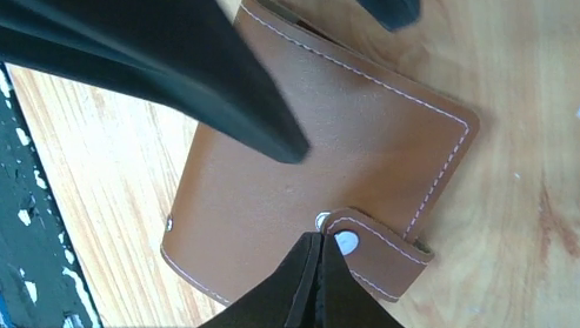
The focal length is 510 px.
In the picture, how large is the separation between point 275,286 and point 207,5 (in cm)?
5.7

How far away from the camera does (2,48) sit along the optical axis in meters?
0.095

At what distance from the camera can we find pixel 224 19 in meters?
0.070

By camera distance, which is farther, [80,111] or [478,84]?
[80,111]

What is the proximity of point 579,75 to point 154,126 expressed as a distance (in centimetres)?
14.3

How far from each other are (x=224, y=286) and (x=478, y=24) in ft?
0.382

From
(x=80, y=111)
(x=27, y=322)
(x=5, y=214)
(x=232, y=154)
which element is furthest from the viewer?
(x=27, y=322)

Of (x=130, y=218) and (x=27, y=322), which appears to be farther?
(x=27, y=322)

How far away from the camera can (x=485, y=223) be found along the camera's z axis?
151 millimetres

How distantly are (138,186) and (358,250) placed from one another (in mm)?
100

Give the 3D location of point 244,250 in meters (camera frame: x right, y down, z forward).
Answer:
(-0.015, 0.029, 0.168)

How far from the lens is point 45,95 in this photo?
21.2 centimetres

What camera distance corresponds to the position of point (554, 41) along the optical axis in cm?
12.6

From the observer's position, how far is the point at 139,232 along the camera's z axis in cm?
21.7

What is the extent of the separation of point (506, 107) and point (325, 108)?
0.051 meters

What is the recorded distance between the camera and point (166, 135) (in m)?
0.193

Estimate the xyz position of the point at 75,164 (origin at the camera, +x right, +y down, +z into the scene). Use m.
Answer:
(-0.088, 0.000, 0.219)

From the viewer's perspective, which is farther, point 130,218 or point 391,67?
point 130,218

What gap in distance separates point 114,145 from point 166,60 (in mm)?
151

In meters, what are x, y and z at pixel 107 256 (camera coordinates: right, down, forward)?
(-0.080, 0.041, 0.232)

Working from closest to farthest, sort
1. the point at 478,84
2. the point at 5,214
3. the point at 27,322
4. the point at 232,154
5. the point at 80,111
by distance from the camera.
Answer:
the point at 478,84
the point at 232,154
the point at 80,111
the point at 5,214
the point at 27,322

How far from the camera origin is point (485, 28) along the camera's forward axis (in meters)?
0.133

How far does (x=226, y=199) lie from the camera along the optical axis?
16.5 centimetres
